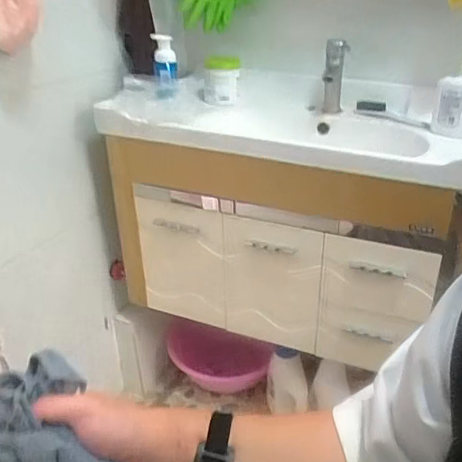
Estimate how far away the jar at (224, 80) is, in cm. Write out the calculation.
Opposite edges: (221, 55), (221, 105)
Physical size: about 12.1 cm
Size in the image = 105 - 55 = 50 px
Focal length: about 490 px
Depth = focal length * physical size / size in the image = 490 * 12.1 / 50 = 118.6 cm
